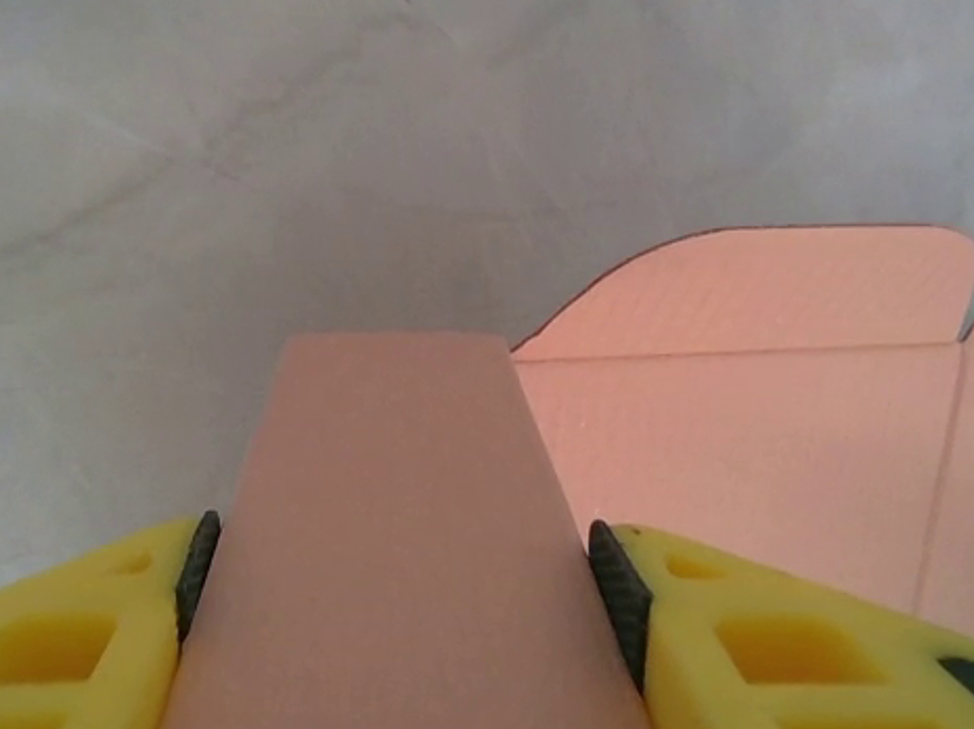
The lateral correction needed for the box at pixel (x=755, y=409) is to the right.
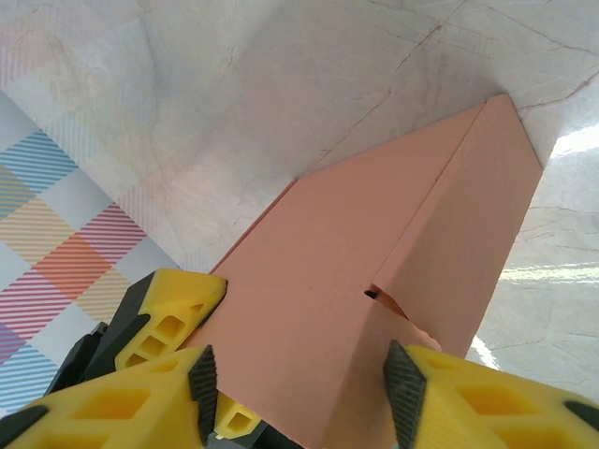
The lateral correction needed for the box at pixel (x=374, y=243) is to the right.
